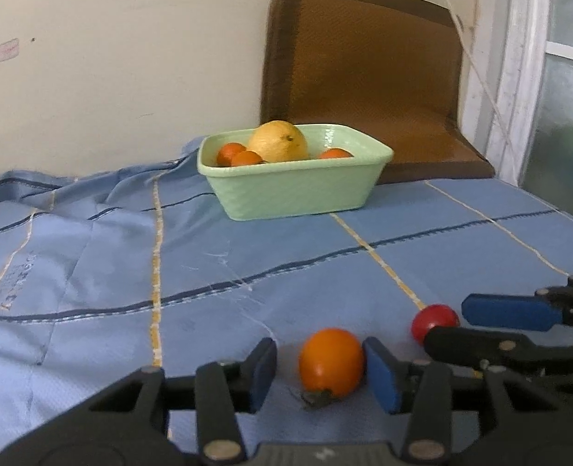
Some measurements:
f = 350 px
Give me the range from the camera to the orange fruit at <332, 363>. 13.0 centimetres
What margin of depth does the pale green basin at <297, 189> have over the spot at pixel <517, 382>? 21.2 centimetres
Can you tell me which is farther away, the blue cloth at <84, 264> or the yellow fruit at <279, 142>? the yellow fruit
how far apart the yellow fruit at <279, 142> and the spot at pixel <101, 195> 21.5 centimetres
please estimate depth for the spot at pixel <61, 316> 18.3 centimetres
Can you see whether the spot at pixel <31, 254> or the spot at pixel <101, 195> is farther from the camera? the spot at pixel <101, 195>
In terms of distance from the camera, does the spot at pixel <427, 246> exceed the spot at pixel <216, 337>? yes
How far back from the lens is the spot at pixel <215, 155>? 37.2 centimetres
